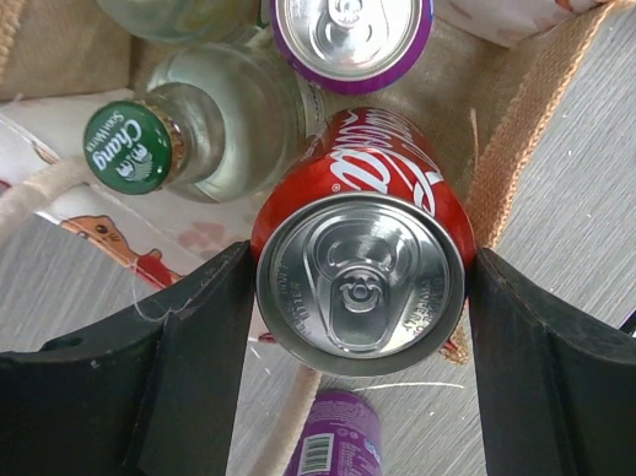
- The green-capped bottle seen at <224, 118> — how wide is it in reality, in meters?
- approx. 0.058 meters
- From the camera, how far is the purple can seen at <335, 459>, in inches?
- approx. 10.8 inches
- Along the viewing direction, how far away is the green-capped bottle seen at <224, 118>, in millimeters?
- approx. 164 millimeters
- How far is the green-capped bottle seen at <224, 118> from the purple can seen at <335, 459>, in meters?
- approx. 0.211 meters
